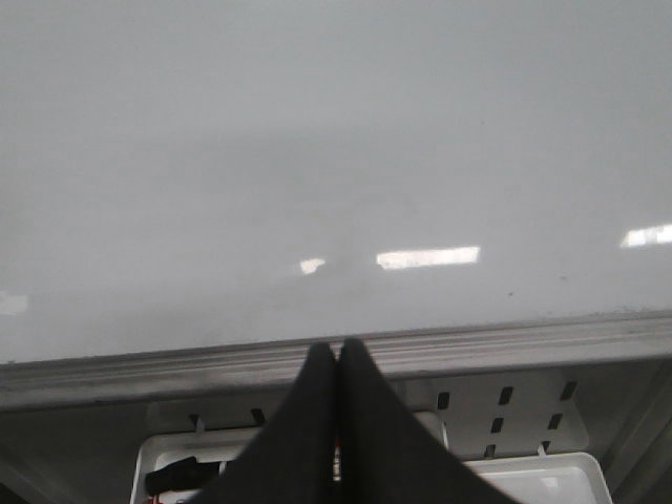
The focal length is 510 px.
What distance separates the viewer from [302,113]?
21.4cm

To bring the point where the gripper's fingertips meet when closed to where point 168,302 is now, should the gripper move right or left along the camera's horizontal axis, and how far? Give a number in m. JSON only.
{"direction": "left", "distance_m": 0.071}

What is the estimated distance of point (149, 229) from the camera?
0.702 ft

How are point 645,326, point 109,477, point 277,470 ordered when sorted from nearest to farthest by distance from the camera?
point 277,470 < point 645,326 < point 109,477

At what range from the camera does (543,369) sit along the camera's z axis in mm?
205

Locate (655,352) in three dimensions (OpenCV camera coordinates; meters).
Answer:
(0.122, 0.043, 0.201)

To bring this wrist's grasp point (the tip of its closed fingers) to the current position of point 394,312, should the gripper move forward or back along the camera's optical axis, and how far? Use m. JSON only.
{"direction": "forward", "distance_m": 0.091}

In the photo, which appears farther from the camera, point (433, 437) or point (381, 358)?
point (381, 358)

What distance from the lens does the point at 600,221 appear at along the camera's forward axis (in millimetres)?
207

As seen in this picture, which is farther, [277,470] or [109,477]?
[109,477]

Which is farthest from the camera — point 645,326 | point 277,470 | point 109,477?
point 109,477

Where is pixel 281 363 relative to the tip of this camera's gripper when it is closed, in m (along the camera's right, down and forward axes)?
(-0.024, 0.018, 0.091)

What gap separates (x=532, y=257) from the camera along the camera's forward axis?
0.679 ft

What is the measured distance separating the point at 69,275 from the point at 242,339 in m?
0.08

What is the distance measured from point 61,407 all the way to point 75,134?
0.11 meters

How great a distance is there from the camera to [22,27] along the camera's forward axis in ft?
0.69

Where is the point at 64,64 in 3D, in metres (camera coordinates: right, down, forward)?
(-0.113, -0.072, 0.212)

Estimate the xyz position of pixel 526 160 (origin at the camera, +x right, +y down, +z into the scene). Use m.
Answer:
(0.076, -0.033, 0.211)

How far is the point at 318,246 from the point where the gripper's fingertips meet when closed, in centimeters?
9.9

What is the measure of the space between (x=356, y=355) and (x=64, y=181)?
167 millimetres

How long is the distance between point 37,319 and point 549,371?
0.690 feet

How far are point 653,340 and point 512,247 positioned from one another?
64 millimetres

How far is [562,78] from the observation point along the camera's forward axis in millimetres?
213

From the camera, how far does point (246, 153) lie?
21.4 centimetres

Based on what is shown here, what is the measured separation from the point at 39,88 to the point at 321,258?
5.31 inches

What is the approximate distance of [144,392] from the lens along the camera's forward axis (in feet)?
0.69
